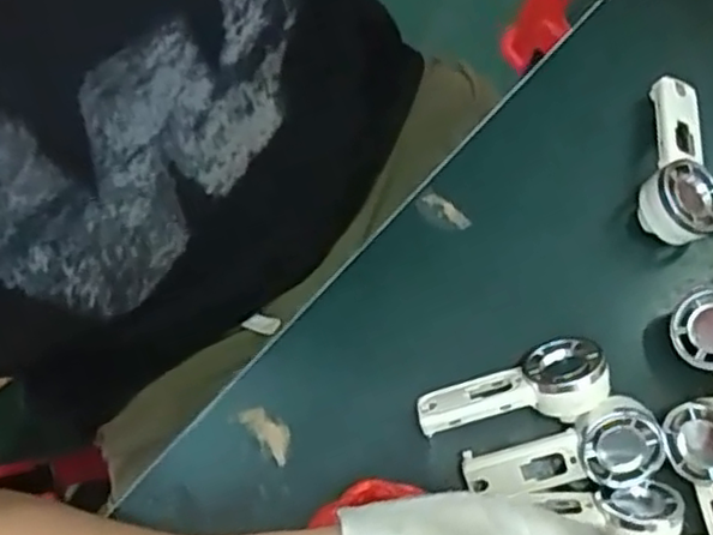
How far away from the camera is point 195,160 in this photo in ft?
1.487

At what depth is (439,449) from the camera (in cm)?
38.8

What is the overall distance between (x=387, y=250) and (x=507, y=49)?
0.989 m

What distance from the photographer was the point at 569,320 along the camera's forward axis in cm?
40.9

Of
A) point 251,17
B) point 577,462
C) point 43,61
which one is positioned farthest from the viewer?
point 251,17

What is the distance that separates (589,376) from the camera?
1.195 ft

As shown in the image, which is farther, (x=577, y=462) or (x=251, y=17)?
(x=251, y=17)

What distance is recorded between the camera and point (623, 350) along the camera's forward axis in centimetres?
40.3

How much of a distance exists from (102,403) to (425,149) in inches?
12.51

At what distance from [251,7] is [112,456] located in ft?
1.176

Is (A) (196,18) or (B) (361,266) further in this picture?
(B) (361,266)

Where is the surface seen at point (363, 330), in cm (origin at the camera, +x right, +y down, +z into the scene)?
(0.4, 3.4, 41.6)

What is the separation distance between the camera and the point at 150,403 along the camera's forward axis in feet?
1.843

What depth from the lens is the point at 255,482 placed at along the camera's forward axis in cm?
39.1

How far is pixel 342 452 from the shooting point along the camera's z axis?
39.2cm

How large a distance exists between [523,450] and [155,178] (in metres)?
0.243

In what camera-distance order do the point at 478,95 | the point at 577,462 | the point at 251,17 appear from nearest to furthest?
the point at 577,462
the point at 251,17
the point at 478,95

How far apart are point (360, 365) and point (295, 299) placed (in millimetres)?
174

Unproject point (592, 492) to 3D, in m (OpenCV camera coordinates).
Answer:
(0.111, 0.106, 0.358)

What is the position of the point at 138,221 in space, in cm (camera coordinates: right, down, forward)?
(-11.9, -2.5, 44.1)

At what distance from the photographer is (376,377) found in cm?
40.6

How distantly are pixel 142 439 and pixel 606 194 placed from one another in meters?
0.368

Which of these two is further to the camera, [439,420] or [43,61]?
[439,420]
